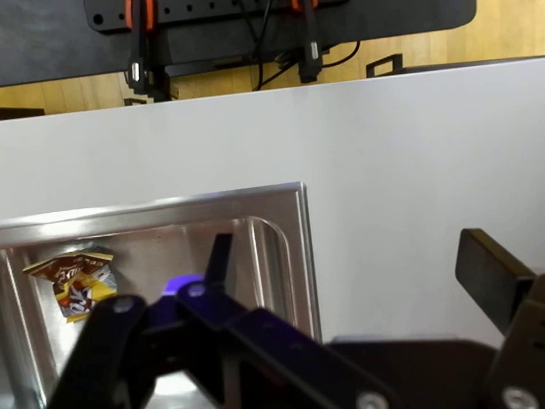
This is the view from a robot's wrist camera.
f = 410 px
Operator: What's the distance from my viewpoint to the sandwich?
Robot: This image doesn't seem to have a sandwich in it.
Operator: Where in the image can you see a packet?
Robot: x=78, y=283
